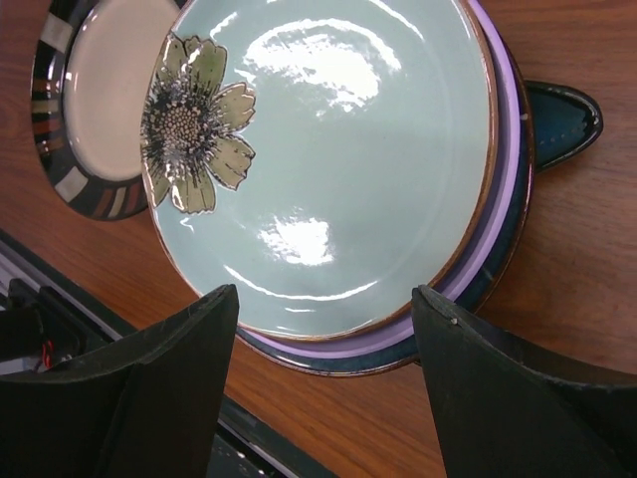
**Which side of the blue plate at (562, 110) are the jaws on in the picture, left or right? Answer in JSON.**
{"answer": "left"}

**To get to the lavender plate at (328, 351) in this view, which way must the blue plate at (562, 110) slide, left or right? Answer in JSON.**
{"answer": "left"}

**can you tell me if the blue plate at (562, 110) is down or up from the lavender plate at (328, 351) in the picture? Answer in JSON.**
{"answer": "up"}

